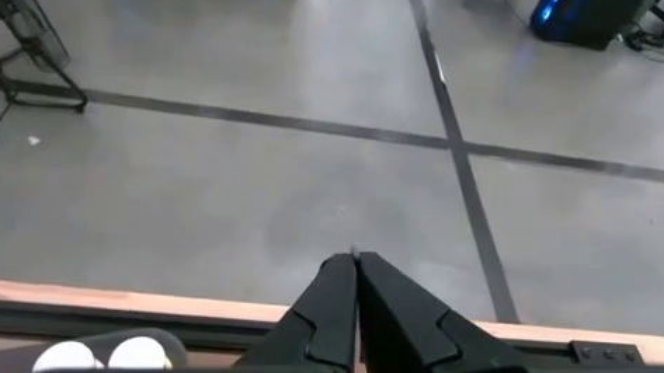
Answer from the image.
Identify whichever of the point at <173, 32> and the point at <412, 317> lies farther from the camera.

point at <173, 32>

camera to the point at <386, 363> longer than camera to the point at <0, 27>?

No

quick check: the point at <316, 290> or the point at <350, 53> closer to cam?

point at <316, 290>

